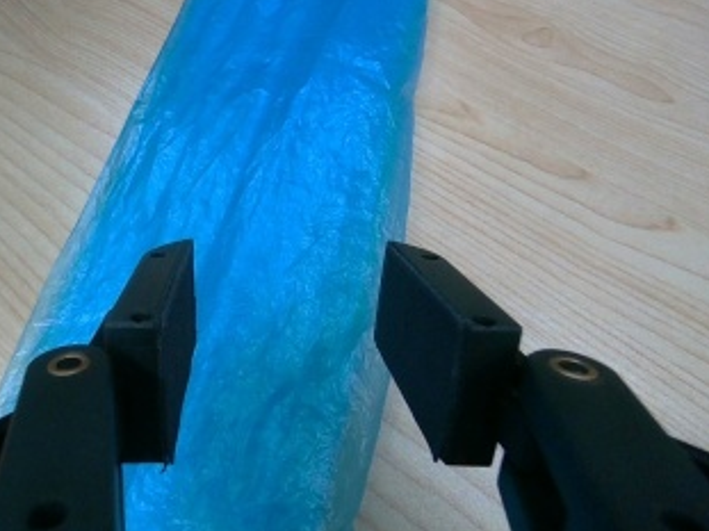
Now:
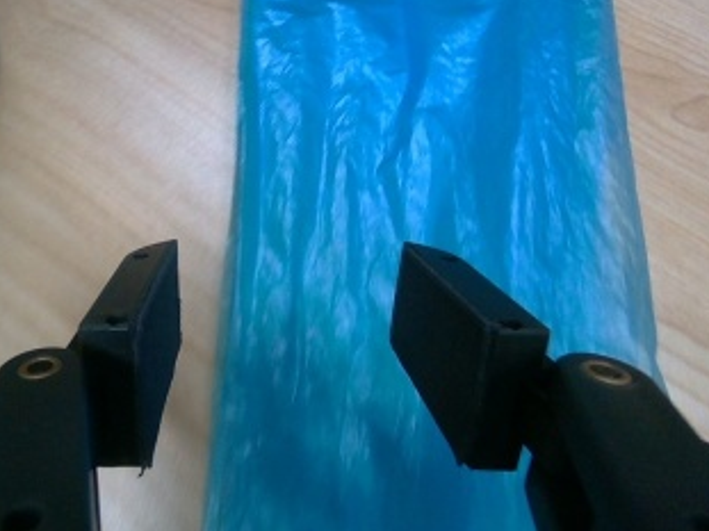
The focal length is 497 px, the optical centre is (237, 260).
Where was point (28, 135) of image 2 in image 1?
[76, 57]
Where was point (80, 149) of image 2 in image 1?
[112, 65]
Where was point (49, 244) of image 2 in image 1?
[90, 120]
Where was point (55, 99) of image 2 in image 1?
[95, 36]
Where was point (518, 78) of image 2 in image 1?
[415, 18]
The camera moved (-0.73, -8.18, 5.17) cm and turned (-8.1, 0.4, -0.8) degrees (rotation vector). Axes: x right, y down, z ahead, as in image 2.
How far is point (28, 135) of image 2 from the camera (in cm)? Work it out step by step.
Match in image 1: (76, 57)
Lens distortion: small
Without the rotation = (76, 57) rotated by (8.1, -0.4, 0.8) degrees = (64, -34)
Parallax in y = -34 - 135 = -169 px
Pixels from centre = -34 - 260 = -294 px
Depth = (focal length · move down - pixels from centre · move ahead) / parallax = (497 · (-8.18) - (-294) · 5.17) / (-169) = (-4065.46 - (-1519.98)) / (-169) = -2545.48 / (-169) = 15.1 cm
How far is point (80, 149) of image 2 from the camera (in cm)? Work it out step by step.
Match in image 1: (112, 65)
Lens distortion: small
Without the rotation = (112, 65) rotated by (8.1, -0.4, 0.8) degrees = (103, -24)
Parallax in y = -24 - 149 = -173 px
Pixels from centre = -24 - 260 = -284 px
Depth = (focal length · move down - pixels from centre · move ahead) / parallax = (497 · (-8.18) - (-284) · 5.17) / (-173) = (-4065.46 - (-1468.28)) / (-173) = -2597.18 / (-173) = 15.0 cm
